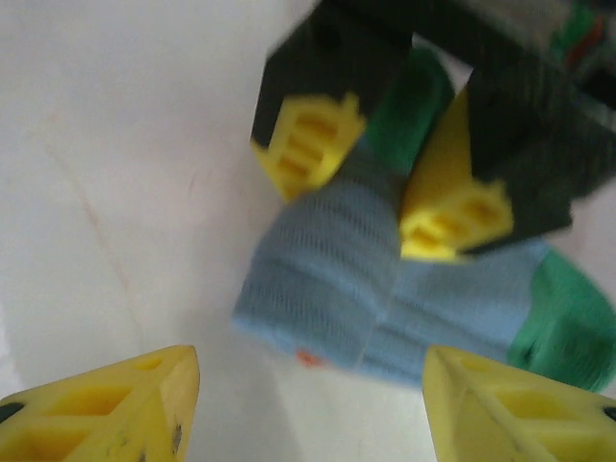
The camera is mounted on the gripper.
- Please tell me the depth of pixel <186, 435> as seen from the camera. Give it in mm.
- About 87 mm from the camera.
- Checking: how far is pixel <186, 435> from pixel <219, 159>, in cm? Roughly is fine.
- About 10 cm, straight-line.
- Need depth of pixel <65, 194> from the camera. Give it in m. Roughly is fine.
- About 0.13 m from the camera.
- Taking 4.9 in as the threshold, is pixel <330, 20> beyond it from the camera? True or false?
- false
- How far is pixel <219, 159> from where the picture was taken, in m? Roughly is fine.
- It's roughly 0.15 m from the lens.
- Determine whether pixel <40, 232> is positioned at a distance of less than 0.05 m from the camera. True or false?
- false
